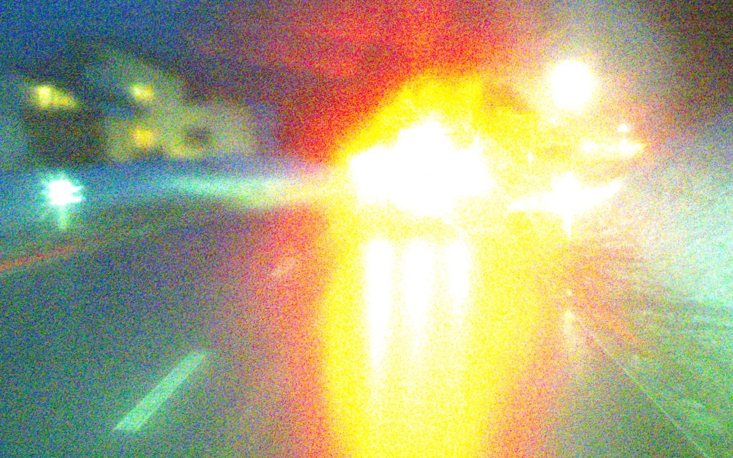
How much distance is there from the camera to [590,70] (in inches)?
1219

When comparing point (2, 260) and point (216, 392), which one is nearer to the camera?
point (216, 392)

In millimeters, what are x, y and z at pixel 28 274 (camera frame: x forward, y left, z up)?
(22116, 3877, -512)

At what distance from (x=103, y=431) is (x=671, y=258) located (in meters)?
14.9

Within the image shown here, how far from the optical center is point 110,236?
2971 cm

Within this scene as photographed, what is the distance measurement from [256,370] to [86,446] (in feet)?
11.7

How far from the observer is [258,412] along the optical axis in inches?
422

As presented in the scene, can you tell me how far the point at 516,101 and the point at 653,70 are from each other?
2280 millimetres

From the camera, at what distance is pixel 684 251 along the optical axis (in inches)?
947

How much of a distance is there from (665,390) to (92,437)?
3951 mm

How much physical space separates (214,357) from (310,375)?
110 centimetres

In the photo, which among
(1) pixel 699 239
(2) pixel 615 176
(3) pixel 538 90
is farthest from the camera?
(3) pixel 538 90

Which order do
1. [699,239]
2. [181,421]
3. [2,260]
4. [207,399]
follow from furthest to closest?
1. [699,239]
2. [2,260]
3. [207,399]
4. [181,421]

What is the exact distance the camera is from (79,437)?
33.2 feet

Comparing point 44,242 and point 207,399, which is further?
point 44,242

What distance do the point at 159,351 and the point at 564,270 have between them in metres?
17.6

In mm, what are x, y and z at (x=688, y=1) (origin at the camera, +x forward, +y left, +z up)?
(30609, -5176, 3632)

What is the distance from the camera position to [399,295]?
32271mm

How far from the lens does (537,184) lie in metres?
31.2

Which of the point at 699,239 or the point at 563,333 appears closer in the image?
the point at 699,239

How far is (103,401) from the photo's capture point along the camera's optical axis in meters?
11.5

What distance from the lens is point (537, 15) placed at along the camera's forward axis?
30969 mm

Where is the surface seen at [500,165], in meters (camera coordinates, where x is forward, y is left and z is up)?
(31.14, -2.18, 1.02)
